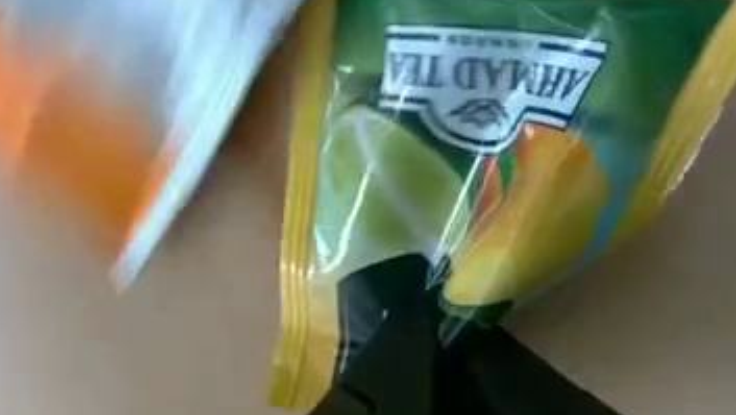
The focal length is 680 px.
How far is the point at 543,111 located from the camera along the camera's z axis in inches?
3.51

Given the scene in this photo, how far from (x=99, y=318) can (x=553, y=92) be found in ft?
0.279

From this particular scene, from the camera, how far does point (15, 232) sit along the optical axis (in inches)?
4.68

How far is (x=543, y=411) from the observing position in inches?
2.70

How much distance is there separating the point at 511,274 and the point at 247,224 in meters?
0.043

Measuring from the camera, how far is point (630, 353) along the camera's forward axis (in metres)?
0.098

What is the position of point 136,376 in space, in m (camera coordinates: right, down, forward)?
(-0.041, 0.030, 0.120)

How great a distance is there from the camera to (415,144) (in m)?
0.095

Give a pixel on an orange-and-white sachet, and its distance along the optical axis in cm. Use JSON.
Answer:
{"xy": [92, 49], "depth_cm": 10.5}

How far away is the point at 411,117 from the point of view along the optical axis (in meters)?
0.094

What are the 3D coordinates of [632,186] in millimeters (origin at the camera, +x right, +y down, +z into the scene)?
(36, -3, 90)

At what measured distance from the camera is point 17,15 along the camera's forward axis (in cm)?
10.6

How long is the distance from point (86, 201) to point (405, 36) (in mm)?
60

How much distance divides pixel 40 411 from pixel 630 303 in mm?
107

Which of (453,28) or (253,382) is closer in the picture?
(453,28)

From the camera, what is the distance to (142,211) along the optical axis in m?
0.110

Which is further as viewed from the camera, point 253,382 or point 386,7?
point 253,382

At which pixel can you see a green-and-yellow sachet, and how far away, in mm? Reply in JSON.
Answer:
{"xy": [499, 132], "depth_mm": 91}

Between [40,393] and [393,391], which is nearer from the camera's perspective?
[393,391]
